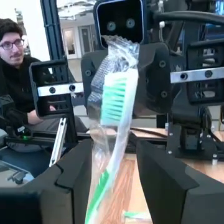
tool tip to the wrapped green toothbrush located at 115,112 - 0.019m
